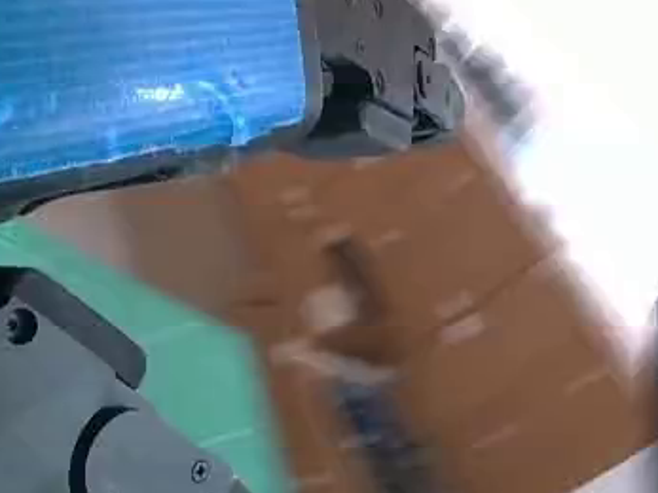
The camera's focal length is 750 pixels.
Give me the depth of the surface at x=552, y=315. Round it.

1.80 m

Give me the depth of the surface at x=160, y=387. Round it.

0.48 m

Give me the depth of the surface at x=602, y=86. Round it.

2.03 m

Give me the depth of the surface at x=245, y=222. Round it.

2.44 m

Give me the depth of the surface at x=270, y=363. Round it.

1.78 m

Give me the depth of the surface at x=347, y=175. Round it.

2.30 m

